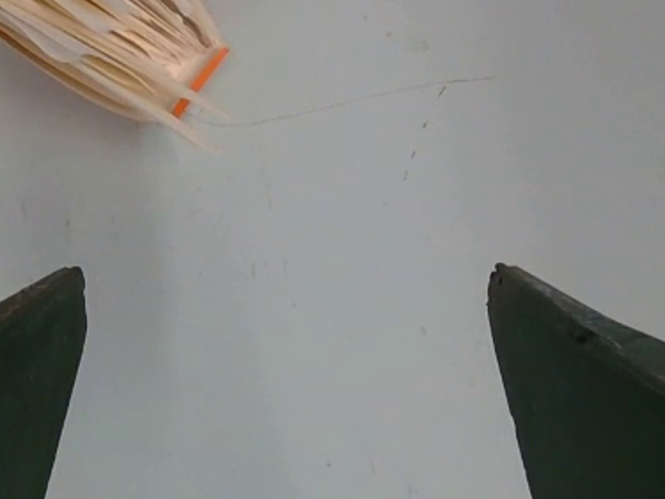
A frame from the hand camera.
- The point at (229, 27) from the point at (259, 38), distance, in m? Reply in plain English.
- Straight line: 0.015 metres.
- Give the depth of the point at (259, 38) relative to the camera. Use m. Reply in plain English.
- It's 0.323 metres away.
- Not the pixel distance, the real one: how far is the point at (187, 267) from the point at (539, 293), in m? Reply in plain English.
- I get 0.209 metres.
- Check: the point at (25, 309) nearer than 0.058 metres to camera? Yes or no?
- No
